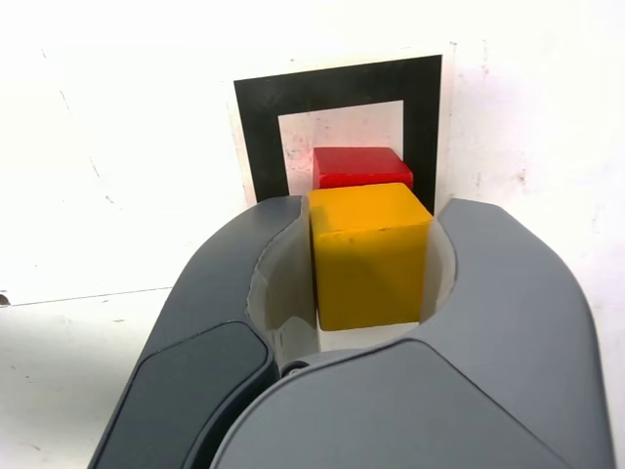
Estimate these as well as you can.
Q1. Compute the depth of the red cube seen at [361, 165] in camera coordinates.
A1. 17.1 cm

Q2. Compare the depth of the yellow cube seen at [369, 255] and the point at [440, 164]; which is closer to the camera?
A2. The yellow cube seen at [369, 255]

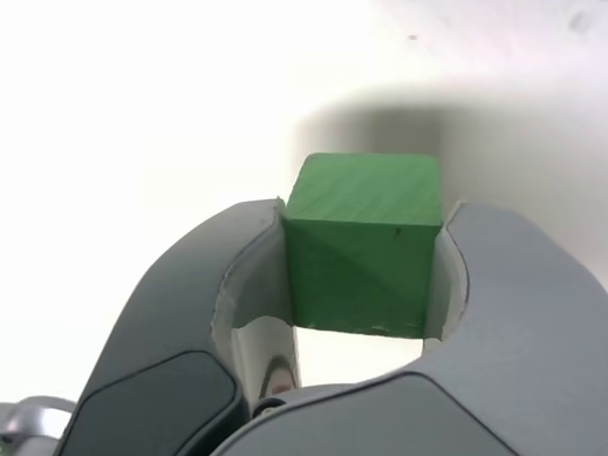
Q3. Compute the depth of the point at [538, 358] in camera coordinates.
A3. 6.5 cm

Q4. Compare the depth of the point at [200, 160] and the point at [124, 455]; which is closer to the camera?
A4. The point at [124, 455]

